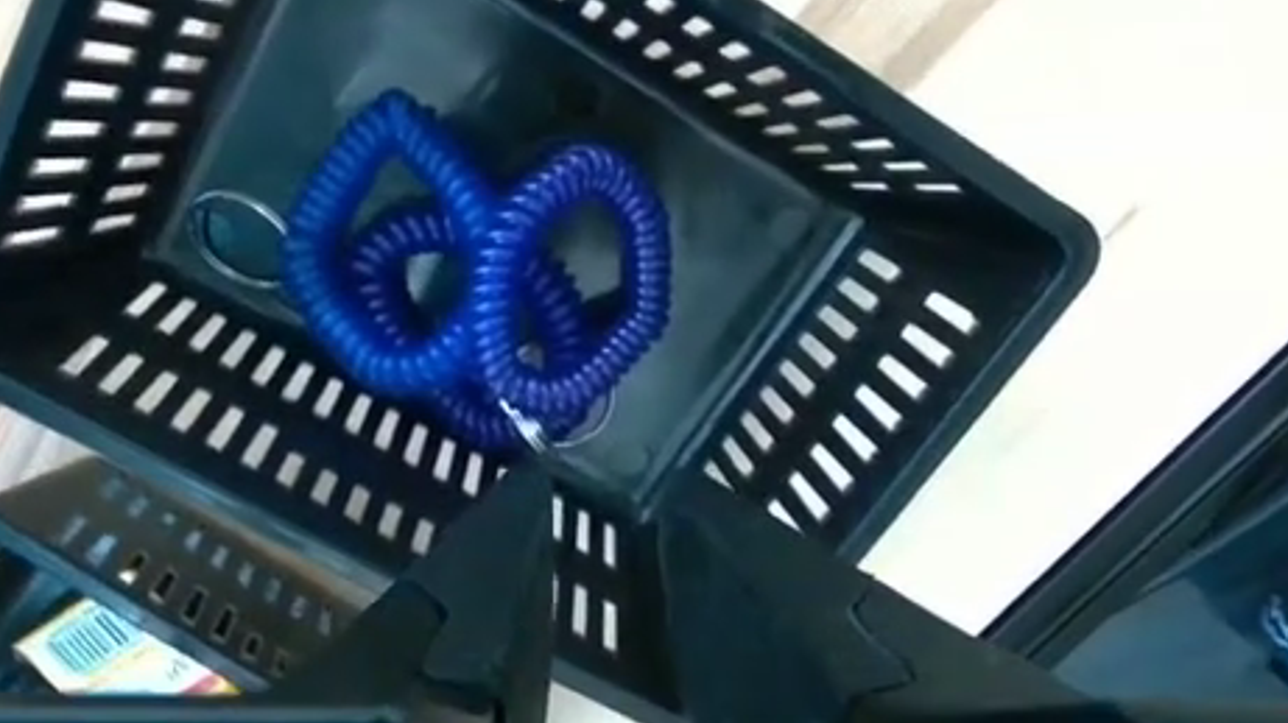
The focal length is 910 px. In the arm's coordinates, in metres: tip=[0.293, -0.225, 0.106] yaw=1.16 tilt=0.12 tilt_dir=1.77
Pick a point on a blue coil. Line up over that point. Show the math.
Blue coil: at (456, 361)
Spot straight below the gripper: (533, 357)
Gap right in the image: about -0.015 m
Gap up in the image: about -0.001 m
Image right, in the arm's axes = (cos(yaw), sin(yaw)) = (cos(1.16), sin(1.16)) = (0.399, 0.917)
Image up, in the arm's axes = (-sin(yaw), cos(yaw)) = (-0.917, 0.399)
Move = gap right * image right + gap up * image up = -0.015 * (0.399, 0.917) + (-0.001) * (-0.917, 0.399) = (-0.005, -0.014) m
Target = tip + move = (0.293, -0.225) + (-0.005, -0.014) = (0.288, -0.239) m
Length of the move = sqrt((-0.005)^2 + (-0.014)^2) = 0.015 m
Lined up before moving (within 0.02 m)? 0.015 < 0.02, so yes
